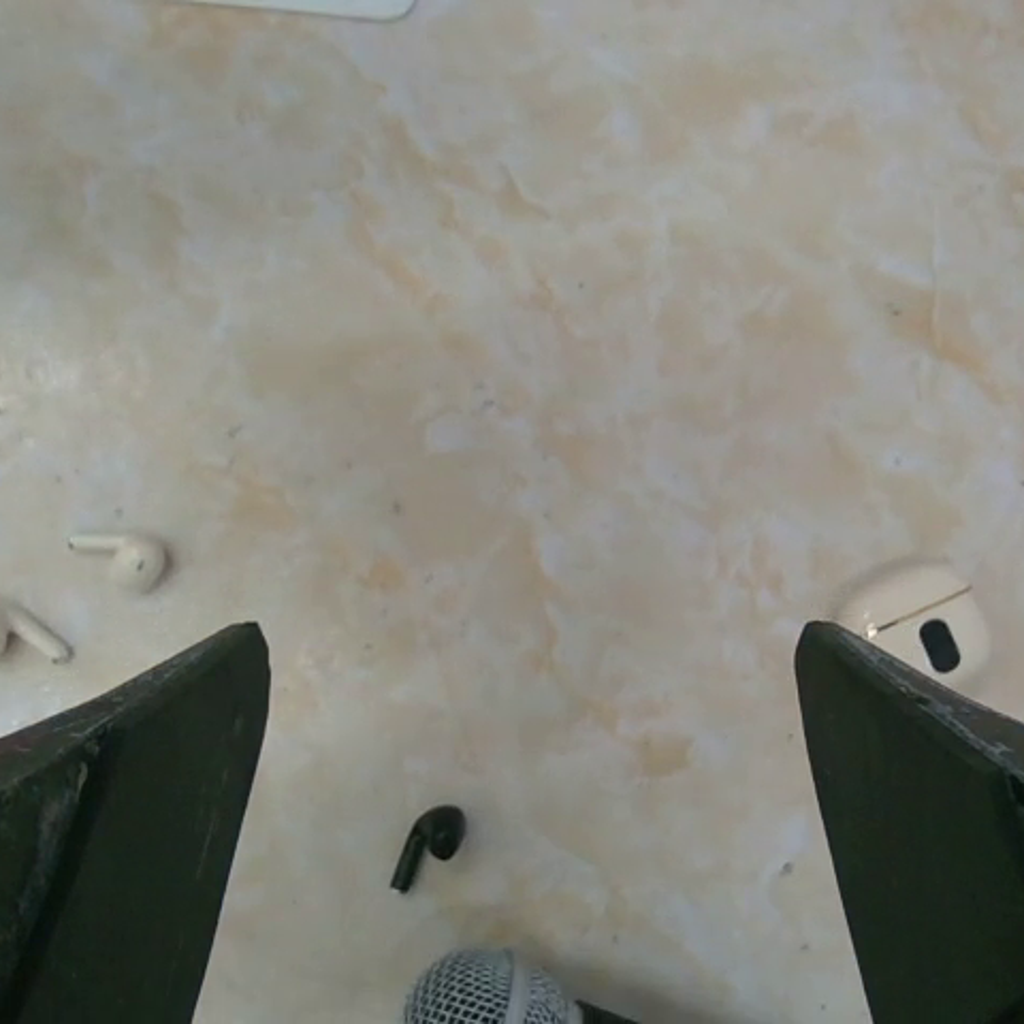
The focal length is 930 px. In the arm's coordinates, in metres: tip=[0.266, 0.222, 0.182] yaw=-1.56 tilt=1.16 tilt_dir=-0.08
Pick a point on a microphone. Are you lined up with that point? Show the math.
Microphone: at (491, 976)
Where the gripper would land, going straight down: (437, 718)
Offset right in the picture ≈ 0.015 m
Offset up in the picture ≈ -0.074 m
Picture right, in the arm's axes = (cos(yaw), sin(yaw)) = (cos(-1.56), sin(-1.56)) = (0.011, -1.000)
Picture up, in the arm's axes = (-sin(yaw), cos(yaw)) = (1.000, 0.011)
Move = offset right × picture right + offset up × picture up = 0.015 × (0.011, -1.000) + (-0.074) × (1.000, 0.011) = (-0.074, -0.016) m
Goal = tip + move = (0.266, 0.222) + (-0.074, -0.016) = (0.192, 0.206) m
Length of the move = √((-0.074)² + (-0.016)²) = 0.076 m
Lined up (within 0.02 m)? 0.076 ≥ 0.02, so no
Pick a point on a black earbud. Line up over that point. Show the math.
Black earbud: at (440, 826)
Where the gripper would land, going straight down: (437, 718)
Offset right in the picture ≈ 0.002 m
Offset up in the picture ≈ -0.035 m
Picture right, in the arm's axes = (cos(yaw), sin(yaw)) = (cos(-1.56), sin(-1.56)) = (0.011, -1.000)
Picture up, in the arm's axes = (-sin(yaw), cos(yaw)) = (1.000, 0.011)
Move = offset right × picture right + offset up × picture up = 0.002 × (0.011, -1.000) + (-0.035) × (1.000, 0.011) = (-0.035, -0.002) m
Goal = tip + move = (0.266, 0.222) + (-0.035, -0.002) = (0.231, 0.220) m
Length of the move = √((-0.035)² + (-0.002)²) = 0.035 m
Lined up before moving (within 0.02 m)? 0.035 ≥ 0.02, so no
